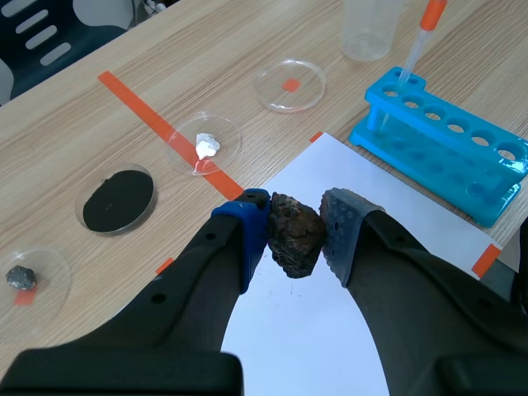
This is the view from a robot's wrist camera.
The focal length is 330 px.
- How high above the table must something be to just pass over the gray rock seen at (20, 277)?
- Its top is 23 mm up.
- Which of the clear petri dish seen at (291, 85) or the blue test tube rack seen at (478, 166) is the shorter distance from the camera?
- The blue test tube rack is closest.
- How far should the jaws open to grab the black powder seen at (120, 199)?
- I'd put it at 83 mm.
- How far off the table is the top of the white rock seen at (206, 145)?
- Its top is 17 mm up.
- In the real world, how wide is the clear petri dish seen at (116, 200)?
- About 93 mm.
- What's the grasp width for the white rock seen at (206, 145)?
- Probably around 27 mm.
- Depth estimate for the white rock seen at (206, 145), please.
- Its depth is about 368 mm.
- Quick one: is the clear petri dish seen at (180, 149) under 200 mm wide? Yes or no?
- yes
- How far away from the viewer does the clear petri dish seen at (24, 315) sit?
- 304 mm, roughly.
